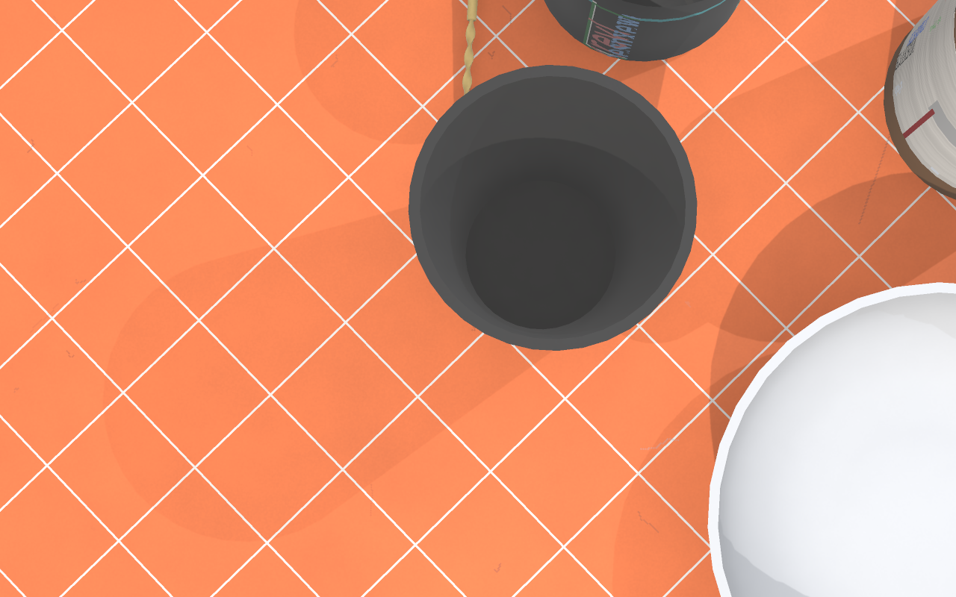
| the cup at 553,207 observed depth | 64 centimeters |
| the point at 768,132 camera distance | 64 centimeters |
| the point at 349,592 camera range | 63 centimeters |
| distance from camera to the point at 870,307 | 60 centimeters |
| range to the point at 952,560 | 62 centimeters |
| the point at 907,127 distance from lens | 62 centimeters |
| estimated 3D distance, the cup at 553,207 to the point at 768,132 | 7 centimeters |
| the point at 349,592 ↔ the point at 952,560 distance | 19 centimeters |
